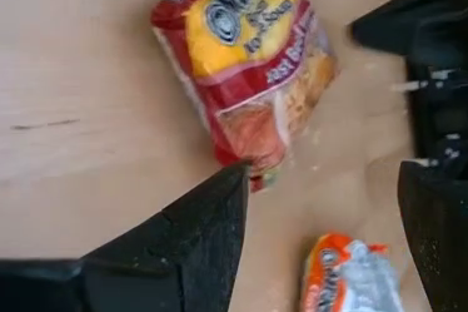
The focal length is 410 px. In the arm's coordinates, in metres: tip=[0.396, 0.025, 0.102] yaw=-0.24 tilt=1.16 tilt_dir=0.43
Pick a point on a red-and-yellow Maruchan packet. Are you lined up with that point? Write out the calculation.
Red-and-yellow Maruchan packet: at (243, 39)
Going straight down, the gripper lands at: (80, 187)
Error right in the picture ≈ 0.050 m
Error up in the picture ≈ 0.073 m
Picture right, in the arm's axes = (cos(yaw), sin(yaw)) = (cos(-0.24), sin(-0.24)) = (0.971, -0.238)
Picture up, in the arm's axes = (-sin(yaw), cos(yaw)) = (0.238, 0.971)
Move = error right · picture right + error up · picture up = 0.050 · (0.971, -0.238) + 0.073 · (0.238, 0.971) = (0.066, 0.059) m
Target = tip + move = (0.396, 0.025) + (0.066, 0.059) = (0.462, 0.084) m
Distance to move = √(0.066² + 0.059²) = 0.089 m
Lined up (within 0.02 m)? 0.089 ≥ 0.02, so no
